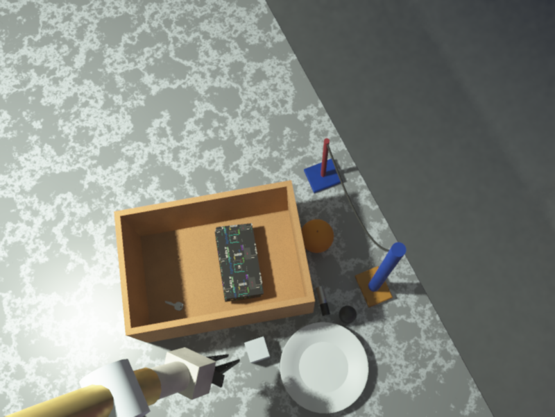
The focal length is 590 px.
The distance from the camera to the battery seen at (322, 301) is 1.32 meters.
The segment joining the spot at (146, 339) and the plate seen at (324, 368) has a length of 0.39 meters.
Along the camera's viewing axis, the box seen at (238, 262) is 1.32 meters out.
Comparing the ball seen at (347, 314) and the spot at (291, 102), the more distant object is the spot at (291, 102).
In camera coordinates, the spot at (157, 276) has a depth of 1.36 meters.
Of the spot at (340, 366) and the spot at (381, 35), the one in front from the camera's view is the spot at (340, 366).
The photo places the plate seen at (324, 368) at a depth of 1.29 meters.
